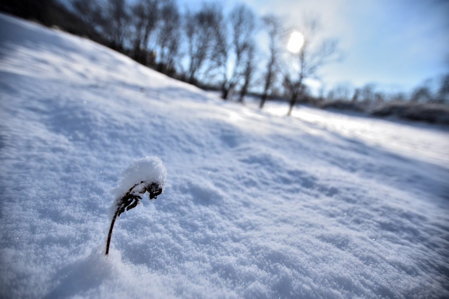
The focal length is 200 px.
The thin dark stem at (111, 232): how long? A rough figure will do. 5 cm end to end.
